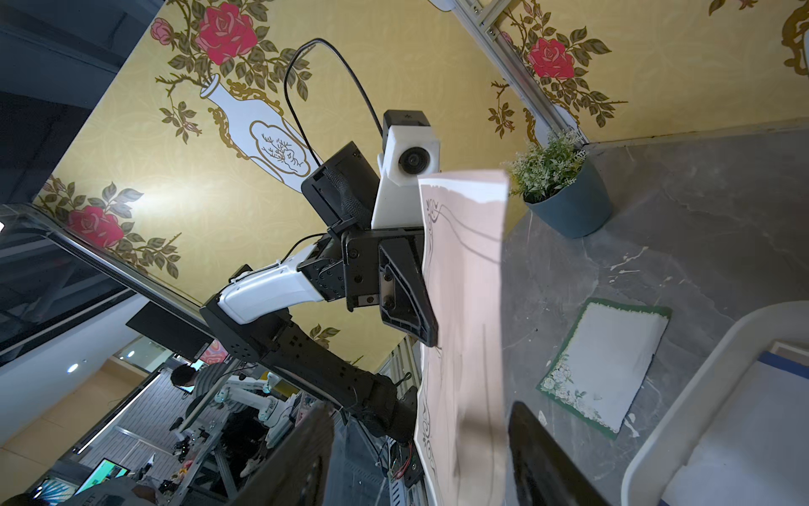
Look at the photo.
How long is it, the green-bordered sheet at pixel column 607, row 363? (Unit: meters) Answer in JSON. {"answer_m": 0.168}
